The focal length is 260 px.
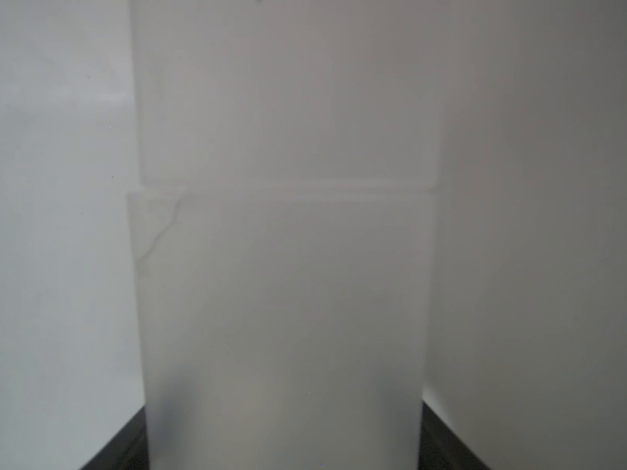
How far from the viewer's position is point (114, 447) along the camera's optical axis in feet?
0.192

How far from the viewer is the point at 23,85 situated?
3.30 inches

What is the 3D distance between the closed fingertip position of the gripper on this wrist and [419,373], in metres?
0.059

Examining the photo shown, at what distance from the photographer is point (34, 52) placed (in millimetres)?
84

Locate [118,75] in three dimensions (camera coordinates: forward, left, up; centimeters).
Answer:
(8.9, 7.1, 5.4)

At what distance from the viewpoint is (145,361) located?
0.098 metres

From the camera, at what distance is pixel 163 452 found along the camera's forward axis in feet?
0.239

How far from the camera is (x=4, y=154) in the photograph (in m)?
0.085

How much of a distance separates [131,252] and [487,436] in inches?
6.38

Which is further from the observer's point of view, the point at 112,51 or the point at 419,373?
the point at 419,373

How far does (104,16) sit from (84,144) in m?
0.043

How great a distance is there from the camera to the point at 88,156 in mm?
88

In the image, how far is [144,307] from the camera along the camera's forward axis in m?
0.097

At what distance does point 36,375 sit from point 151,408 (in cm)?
6.3

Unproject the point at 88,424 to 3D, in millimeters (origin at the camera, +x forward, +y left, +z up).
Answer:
(92, 87, -69)

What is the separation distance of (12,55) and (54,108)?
22 mm

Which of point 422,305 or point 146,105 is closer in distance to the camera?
point 146,105

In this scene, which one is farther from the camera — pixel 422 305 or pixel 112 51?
pixel 422 305

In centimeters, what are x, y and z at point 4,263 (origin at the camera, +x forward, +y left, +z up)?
(8.7, 11.7, -1.0)

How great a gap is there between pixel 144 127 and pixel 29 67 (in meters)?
0.042

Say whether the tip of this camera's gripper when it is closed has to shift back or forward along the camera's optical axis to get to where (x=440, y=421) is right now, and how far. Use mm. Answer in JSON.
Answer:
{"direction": "back", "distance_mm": 21}

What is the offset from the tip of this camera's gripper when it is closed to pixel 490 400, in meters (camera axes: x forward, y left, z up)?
(0.024, -0.083, -0.013)

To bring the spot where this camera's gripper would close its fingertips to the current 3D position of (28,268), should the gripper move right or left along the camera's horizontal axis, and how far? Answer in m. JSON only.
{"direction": "left", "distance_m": 0.098}

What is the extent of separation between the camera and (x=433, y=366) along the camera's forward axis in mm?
117

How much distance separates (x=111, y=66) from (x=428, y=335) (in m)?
0.158
